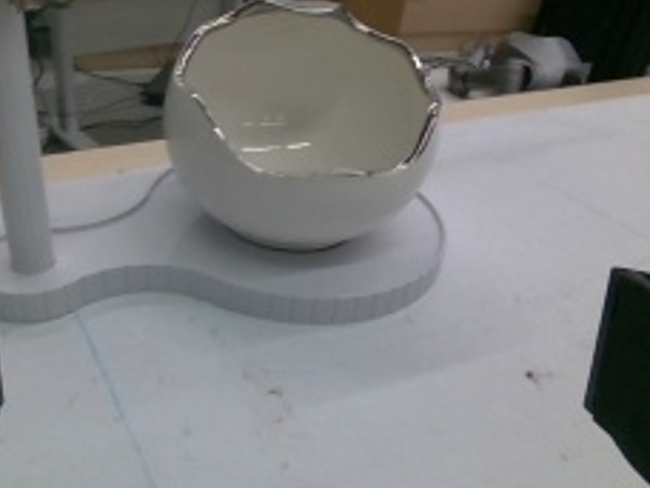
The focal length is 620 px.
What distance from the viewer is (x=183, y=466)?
21.4 cm

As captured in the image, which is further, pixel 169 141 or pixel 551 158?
pixel 551 158

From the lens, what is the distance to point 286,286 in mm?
293

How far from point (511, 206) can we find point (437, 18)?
9.561 feet

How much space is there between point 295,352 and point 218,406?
4.7 centimetres

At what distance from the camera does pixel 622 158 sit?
520mm

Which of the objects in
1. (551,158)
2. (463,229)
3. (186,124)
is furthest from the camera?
(551,158)

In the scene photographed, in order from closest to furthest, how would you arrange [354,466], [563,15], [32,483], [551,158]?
1. [32,483]
2. [354,466]
3. [551,158]
4. [563,15]

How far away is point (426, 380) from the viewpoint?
272 millimetres

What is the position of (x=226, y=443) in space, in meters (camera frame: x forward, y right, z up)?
(0.226, -0.037, -0.074)

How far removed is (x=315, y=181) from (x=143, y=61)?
245.9 cm

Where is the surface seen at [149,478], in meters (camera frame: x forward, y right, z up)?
(0.207, -0.061, -0.082)

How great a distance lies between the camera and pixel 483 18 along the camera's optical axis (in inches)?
127.22

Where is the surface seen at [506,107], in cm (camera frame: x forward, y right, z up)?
(65.1, 17.6, 13.6)

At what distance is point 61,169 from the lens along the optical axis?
0.422 m

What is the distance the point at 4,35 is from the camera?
215mm

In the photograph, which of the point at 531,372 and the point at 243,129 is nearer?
the point at 531,372

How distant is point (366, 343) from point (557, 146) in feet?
1.021

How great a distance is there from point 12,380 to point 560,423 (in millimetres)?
221

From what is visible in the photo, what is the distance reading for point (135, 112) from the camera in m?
2.129

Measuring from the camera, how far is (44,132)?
6.004 feet

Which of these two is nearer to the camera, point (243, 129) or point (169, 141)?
point (169, 141)

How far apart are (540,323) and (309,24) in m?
0.189
